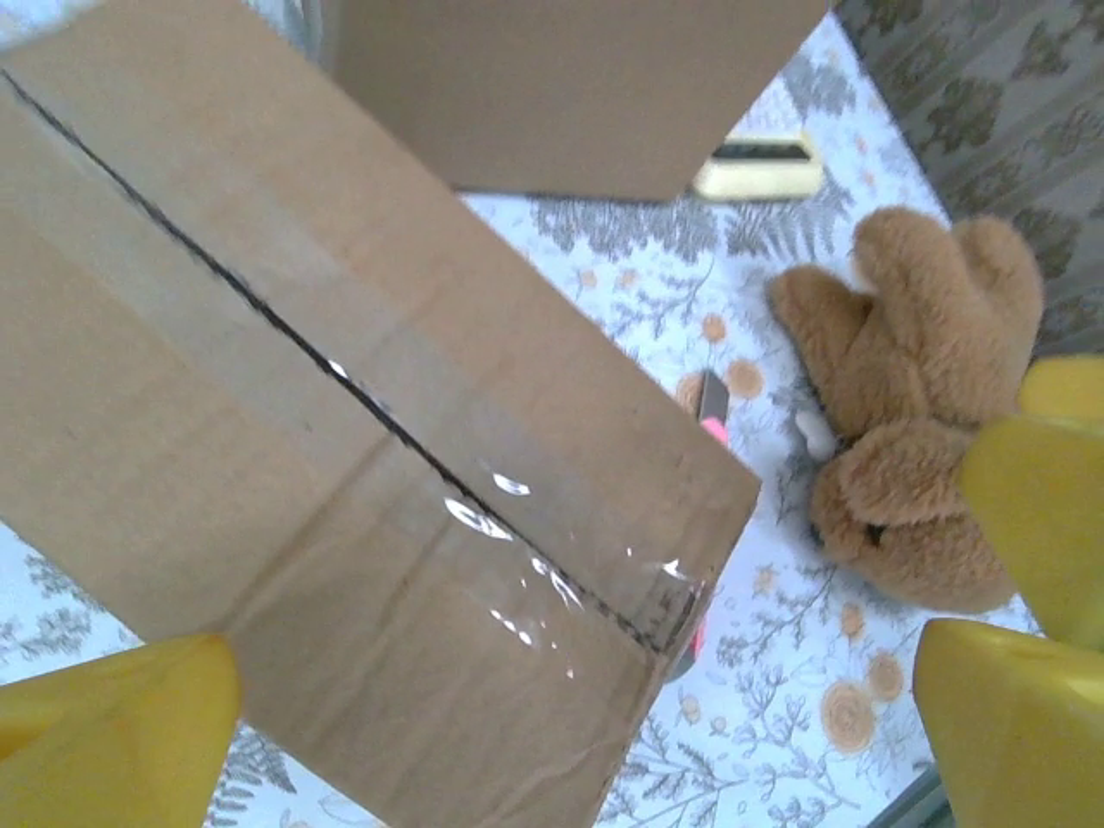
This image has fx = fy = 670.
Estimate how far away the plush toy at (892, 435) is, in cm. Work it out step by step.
Physical size ≈ 21.8 cm
Opposite edges: (877, 588), (914, 212)
Apparent size = √((914 − 877)² + (588 − 212)²) = 378 px
Distance = focal length × physical size ÷ apparent size = 670 × 21.8 ÷ 378 = 38.6 cm
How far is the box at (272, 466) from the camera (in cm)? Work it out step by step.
Physical size ≈ 13.6 cm
Opposite edges: (132, 627), (484, 226)
Apparent size = √((484 − 132)² + (627 − 226)²) = 534 px
Distance = focal length × physical size ÷ apparent size = 670 × 13.6 ÷ 534 = 17.1 cm
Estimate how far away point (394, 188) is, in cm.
19.4
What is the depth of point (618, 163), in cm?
40.3
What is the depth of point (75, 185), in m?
0.16
